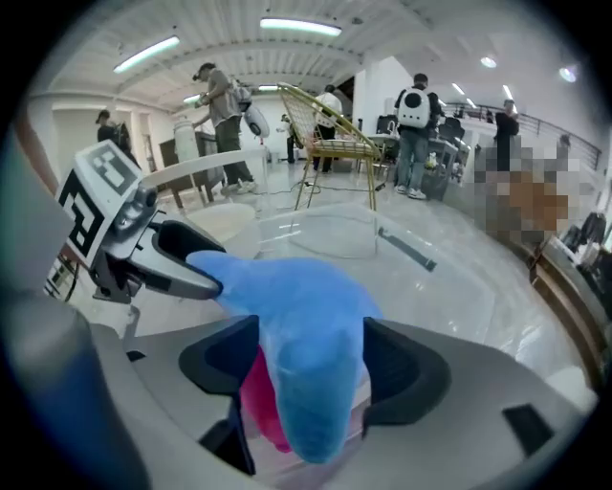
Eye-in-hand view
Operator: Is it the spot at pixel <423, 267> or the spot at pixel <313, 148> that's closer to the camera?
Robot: the spot at pixel <423, 267>
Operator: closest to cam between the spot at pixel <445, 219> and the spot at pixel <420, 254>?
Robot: the spot at pixel <420, 254>
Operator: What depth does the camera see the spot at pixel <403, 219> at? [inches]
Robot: 41.9 in
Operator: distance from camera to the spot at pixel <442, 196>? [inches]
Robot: 64.5 in
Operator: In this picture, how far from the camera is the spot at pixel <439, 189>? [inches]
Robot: 63.4 in
